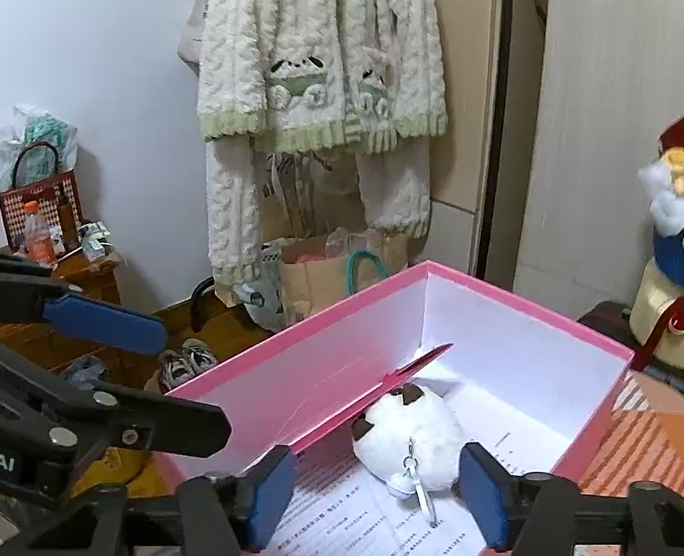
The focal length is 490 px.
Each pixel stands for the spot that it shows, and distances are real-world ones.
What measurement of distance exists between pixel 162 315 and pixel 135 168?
52.1 cm

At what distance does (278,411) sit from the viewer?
1.220 feet

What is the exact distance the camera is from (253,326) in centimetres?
174.4

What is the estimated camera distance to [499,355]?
415 millimetres

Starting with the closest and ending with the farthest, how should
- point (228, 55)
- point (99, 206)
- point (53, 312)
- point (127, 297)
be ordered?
point (53, 312) < point (228, 55) < point (99, 206) < point (127, 297)

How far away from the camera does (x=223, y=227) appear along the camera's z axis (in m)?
1.044

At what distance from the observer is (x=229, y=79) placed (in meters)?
0.853

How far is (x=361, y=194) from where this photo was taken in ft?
4.214

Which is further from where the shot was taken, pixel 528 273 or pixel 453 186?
pixel 453 186

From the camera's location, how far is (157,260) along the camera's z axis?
5.130 feet

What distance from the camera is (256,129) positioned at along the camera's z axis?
885 mm

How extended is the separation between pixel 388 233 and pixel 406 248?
95mm

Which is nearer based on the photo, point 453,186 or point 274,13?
point 274,13

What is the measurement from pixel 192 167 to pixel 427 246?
30.55 inches

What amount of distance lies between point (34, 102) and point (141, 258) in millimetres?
621

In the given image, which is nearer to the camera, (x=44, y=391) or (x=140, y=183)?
(x=44, y=391)

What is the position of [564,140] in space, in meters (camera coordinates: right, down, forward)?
(0.431, -0.284, 0.891)

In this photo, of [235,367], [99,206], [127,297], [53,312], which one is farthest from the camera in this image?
[127,297]

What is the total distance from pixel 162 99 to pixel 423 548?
1423 millimetres

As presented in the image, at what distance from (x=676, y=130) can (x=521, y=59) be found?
557 millimetres

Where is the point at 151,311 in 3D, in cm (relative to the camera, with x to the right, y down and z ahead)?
(-64.7, 9.9, 161.0)

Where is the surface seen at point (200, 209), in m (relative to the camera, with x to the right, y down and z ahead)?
(-0.469, -0.233, 1.599)

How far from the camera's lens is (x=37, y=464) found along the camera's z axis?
9.4 centimetres
